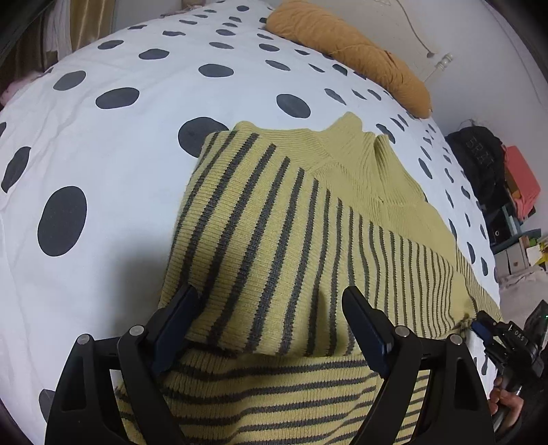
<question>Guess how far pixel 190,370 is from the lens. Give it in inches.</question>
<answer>4.2 inches</answer>
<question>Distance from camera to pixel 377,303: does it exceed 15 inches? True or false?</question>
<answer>false</answer>
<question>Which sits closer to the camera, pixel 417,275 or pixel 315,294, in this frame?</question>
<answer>pixel 315,294</answer>
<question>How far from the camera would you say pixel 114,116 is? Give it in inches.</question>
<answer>6.2 inches</answer>
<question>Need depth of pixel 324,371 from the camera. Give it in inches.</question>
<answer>5.1 inches</answer>
